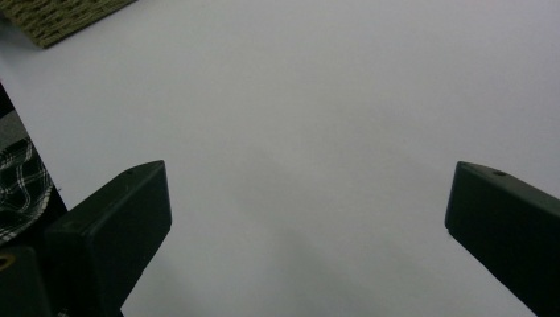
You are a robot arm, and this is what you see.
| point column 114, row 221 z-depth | 6 cm |
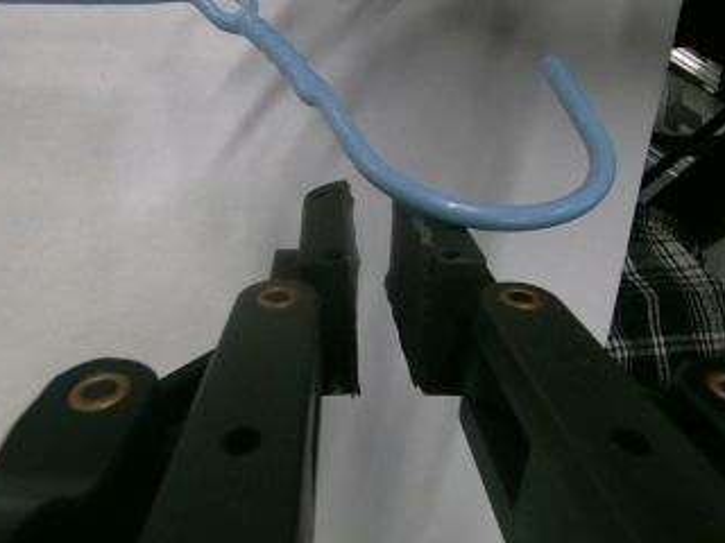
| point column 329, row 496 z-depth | 12 cm |
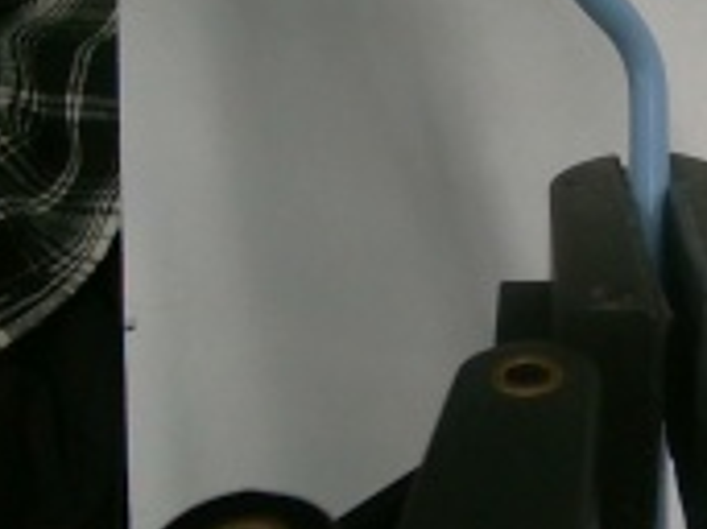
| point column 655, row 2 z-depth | 23 cm |
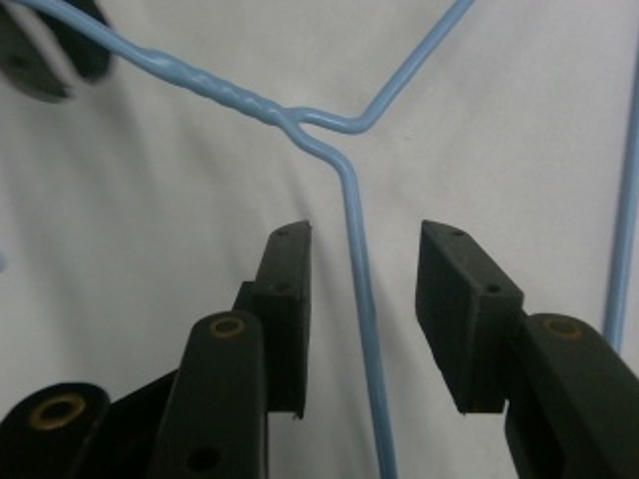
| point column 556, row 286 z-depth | 14 cm |
